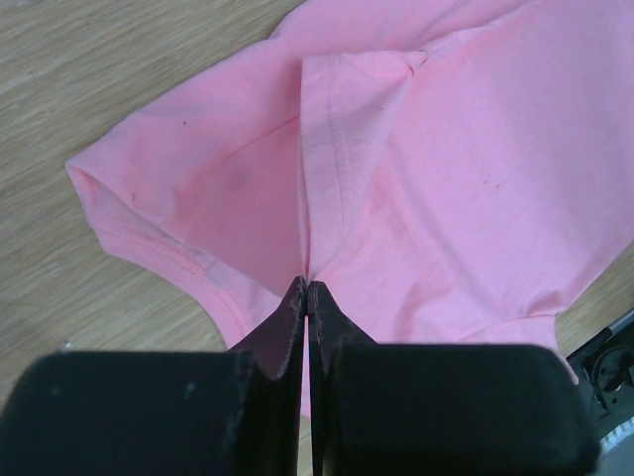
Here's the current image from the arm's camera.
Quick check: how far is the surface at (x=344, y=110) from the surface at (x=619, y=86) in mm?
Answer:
Around 278 millimetres
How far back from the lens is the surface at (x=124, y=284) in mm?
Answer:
Around 264 millimetres
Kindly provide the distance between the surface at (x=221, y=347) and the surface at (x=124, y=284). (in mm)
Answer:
Around 82 millimetres
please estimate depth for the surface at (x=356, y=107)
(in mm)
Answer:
Around 236 millimetres
